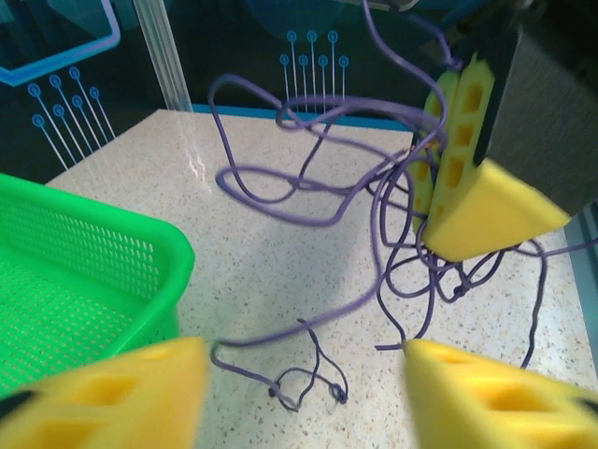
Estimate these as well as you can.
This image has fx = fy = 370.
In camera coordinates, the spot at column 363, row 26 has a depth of 22.2 inches.
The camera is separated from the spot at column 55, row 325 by 13.5 inches.
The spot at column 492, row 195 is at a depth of 4.2 inches.
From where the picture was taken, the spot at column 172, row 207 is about 19.0 inches away.
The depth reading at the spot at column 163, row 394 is 2.8 inches.
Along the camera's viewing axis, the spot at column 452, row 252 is 5.0 inches out.
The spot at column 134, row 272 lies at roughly 13.1 inches from the camera.
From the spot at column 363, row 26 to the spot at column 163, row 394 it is 24.1 inches.
